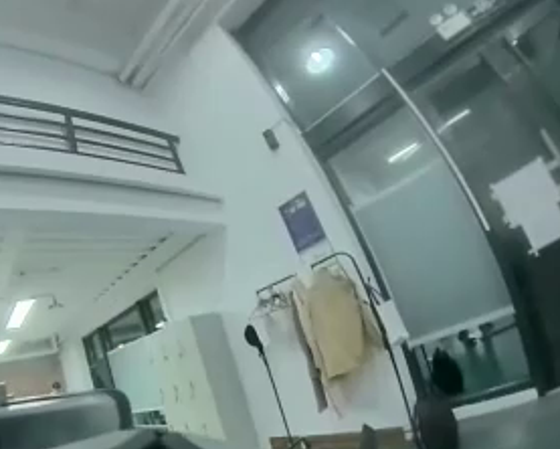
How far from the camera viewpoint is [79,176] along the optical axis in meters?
1.867

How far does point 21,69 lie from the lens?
7.259 feet

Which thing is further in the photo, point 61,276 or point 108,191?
point 61,276

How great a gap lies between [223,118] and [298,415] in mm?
2993

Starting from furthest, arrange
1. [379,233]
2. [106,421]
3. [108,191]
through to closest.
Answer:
[379,233] > [108,191] > [106,421]

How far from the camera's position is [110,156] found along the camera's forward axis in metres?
2.610

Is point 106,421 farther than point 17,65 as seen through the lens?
No

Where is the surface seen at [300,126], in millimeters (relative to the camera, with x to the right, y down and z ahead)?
(220, -948, 3098)

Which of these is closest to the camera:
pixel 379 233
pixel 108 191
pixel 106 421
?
pixel 106 421

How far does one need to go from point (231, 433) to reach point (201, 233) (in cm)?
199.3

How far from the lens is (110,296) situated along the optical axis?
4044mm

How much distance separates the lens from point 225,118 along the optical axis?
3178mm

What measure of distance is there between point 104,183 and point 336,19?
2.723 metres

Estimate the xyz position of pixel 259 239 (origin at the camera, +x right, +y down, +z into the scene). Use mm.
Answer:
(-181, 138, 2890)

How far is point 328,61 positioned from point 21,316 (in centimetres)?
435.8

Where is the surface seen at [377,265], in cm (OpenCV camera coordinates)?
(81.6, 32.8, 267.0)

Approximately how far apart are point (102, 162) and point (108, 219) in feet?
1.500

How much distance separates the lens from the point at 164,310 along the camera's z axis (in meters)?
3.491

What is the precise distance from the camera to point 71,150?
2.232 m

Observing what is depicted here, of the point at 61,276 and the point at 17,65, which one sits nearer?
the point at 17,65

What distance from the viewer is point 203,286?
3.205m

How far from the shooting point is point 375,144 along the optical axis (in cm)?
279.9

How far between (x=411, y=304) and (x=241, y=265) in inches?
60.14
